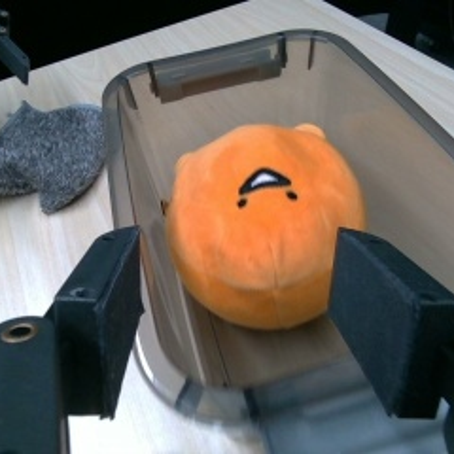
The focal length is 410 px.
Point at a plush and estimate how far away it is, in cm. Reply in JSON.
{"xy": [265, 199], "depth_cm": 21.2}
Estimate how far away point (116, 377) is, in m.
0.078
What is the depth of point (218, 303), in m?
0.225
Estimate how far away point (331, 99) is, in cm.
28.8
